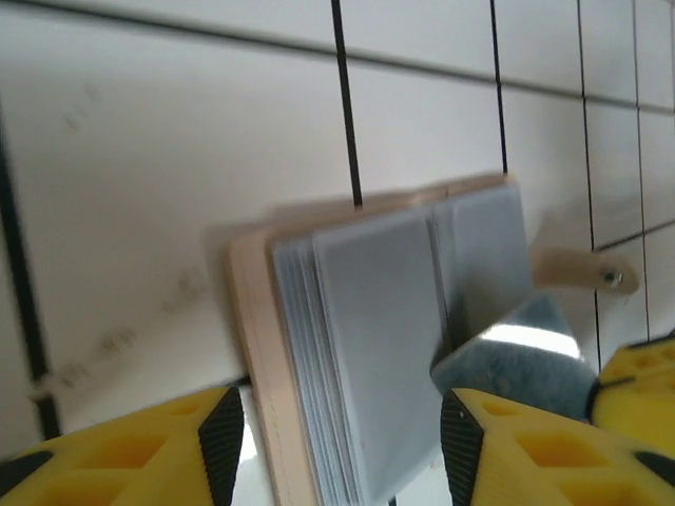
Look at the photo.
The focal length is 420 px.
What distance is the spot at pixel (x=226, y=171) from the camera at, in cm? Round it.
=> 12 cm
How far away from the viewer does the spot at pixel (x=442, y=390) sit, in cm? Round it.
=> 16 cm
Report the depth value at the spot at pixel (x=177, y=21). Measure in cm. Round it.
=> 11 cm
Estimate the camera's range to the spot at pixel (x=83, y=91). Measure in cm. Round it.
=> 10 cm
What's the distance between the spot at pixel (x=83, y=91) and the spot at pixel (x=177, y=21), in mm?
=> 32 mm
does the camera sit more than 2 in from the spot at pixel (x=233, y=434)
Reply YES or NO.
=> YES
